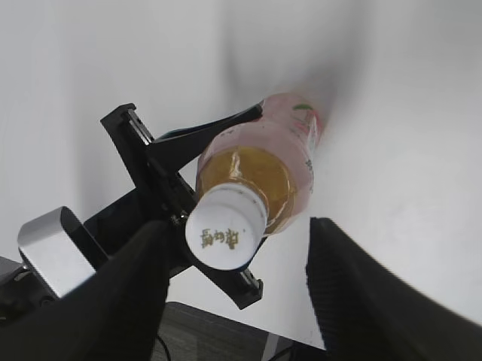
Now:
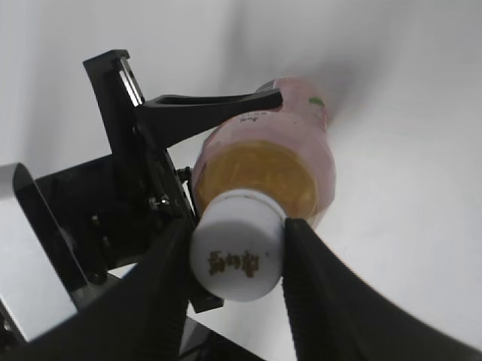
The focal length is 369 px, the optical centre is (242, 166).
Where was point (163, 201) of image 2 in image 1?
[182, 216]
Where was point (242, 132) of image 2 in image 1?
[222, 146]
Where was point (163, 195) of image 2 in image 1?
[181, 211]
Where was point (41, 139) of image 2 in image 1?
[92, 193]
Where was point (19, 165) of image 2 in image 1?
[63, 207]
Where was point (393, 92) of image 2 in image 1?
[375, 82]
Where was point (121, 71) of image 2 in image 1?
[131, 121]
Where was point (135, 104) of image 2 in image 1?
[147, 144]
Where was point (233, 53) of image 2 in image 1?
[231, 82]
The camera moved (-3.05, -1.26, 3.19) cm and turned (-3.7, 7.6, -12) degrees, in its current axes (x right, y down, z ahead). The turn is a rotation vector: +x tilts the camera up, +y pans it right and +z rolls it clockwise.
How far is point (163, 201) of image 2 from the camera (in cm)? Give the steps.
Match in image 1: (182, 216)
Lens distortion: small
Corrected for the turn = (182, 216) rotated by (3.7, -7.6, 12) degrees = (124, 174)
Disparity in x = 124 - 163 = -39 px
Pixels from centre = 124 - 242 = -118 px
Depth = (focal length * move right - pixels from centre * move ahead) / disparity = (369 * (-3.05) - (-118) * 3.19) / (-39) = (-1125.45 - (-376.42)) / (-39) = -749.03 / (-39) = 19.2 cm
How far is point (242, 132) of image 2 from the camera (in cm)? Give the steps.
Match in image 1: (222, 146)
Lens distortion: small
Corrected for the turn = (222, 146) rotated by (3.7, -7.6, 12) degrees = (180, 113)
Disparity in x = 180 - 242 = -62 px
Pixels from centre = 180 - 242 = -62 px
Depth = (focal length * move right - pixels from centre * move ahead) / disparity = (369 * (-3.05) - (-62) * 3.19) / (-62) = (-1125.45 - (-197.78)) / (-62) = -927.67 / (-62) = 15.0 cm
